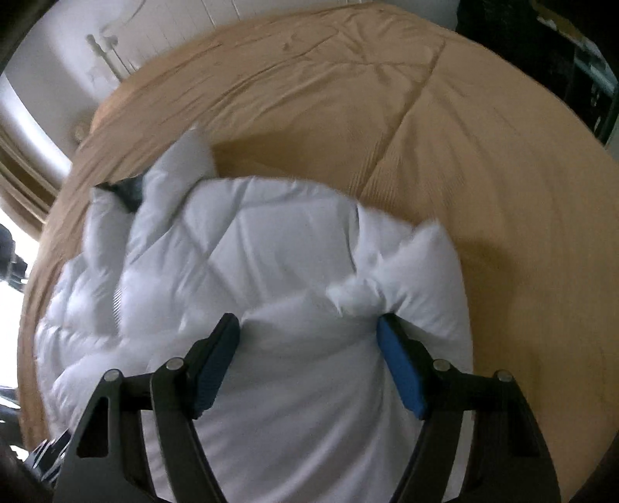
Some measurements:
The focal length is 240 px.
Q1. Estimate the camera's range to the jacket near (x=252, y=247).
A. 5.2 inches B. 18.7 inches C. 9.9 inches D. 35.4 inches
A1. A.

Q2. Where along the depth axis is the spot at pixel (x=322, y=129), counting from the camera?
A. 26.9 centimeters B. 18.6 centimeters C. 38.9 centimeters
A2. B.

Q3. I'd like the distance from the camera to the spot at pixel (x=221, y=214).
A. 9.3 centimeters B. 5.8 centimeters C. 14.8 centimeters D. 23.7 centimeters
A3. C.

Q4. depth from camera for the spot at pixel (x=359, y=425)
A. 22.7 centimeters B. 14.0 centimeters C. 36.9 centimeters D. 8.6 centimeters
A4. D.

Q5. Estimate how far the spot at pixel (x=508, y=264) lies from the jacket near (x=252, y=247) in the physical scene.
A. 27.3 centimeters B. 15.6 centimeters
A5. B.

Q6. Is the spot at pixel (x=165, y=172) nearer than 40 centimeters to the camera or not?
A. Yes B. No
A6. A.

